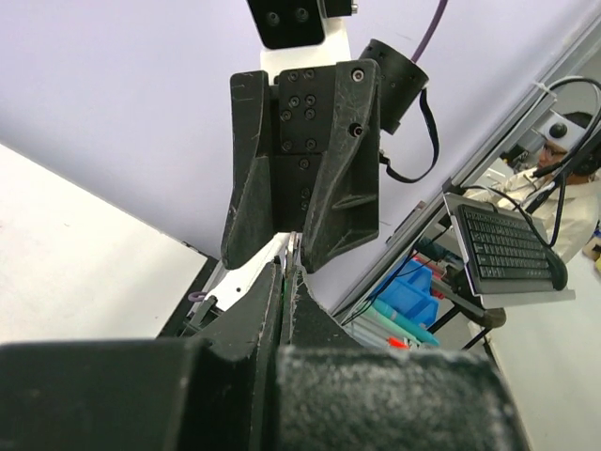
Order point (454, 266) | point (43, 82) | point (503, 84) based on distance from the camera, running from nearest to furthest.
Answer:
1. point (503, 84)
2. point (43, 82)
3. point (454, 266)

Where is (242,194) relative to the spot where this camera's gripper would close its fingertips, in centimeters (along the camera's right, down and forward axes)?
(-2.3, -3.5, 3.5)

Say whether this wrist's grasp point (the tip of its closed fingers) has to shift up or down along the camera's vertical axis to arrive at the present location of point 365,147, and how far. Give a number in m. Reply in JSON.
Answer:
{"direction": "up", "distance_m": 0.063}

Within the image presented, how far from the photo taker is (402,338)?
3.090 feet

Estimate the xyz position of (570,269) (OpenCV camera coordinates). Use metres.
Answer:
(1.802, 0.261, 2.418)

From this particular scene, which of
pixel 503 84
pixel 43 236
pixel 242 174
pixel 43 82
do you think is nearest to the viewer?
pixel 242 174

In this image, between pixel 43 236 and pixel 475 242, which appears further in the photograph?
pixel 43 236

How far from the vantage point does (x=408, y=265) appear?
111.1cm

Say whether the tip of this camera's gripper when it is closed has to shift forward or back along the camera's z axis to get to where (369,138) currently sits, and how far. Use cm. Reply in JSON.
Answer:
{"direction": "forward", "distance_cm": 5.4}

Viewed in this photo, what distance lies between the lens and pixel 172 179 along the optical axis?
76.4cm

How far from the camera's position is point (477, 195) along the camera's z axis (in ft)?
2.131

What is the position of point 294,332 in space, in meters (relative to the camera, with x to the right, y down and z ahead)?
(-0.001, 0.023, 0.082)

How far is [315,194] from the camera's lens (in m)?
0.175

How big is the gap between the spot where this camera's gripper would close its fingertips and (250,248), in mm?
39

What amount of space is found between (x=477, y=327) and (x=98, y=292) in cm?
289.7

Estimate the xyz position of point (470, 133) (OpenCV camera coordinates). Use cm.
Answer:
(29.0, -16.2, 62.0)

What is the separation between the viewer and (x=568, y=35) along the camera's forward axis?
526 millimetres

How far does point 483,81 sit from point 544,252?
39.6 cm

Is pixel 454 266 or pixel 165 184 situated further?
pixel 454 266

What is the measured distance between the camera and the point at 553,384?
2152 mm

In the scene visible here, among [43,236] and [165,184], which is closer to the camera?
[43,236]

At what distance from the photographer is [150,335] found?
1.965 feet

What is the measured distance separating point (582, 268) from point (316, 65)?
282.3 centimetres

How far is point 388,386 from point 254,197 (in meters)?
0.164

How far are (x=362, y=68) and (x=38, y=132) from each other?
0.794m

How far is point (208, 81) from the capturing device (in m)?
0.655

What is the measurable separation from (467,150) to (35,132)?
838 mm
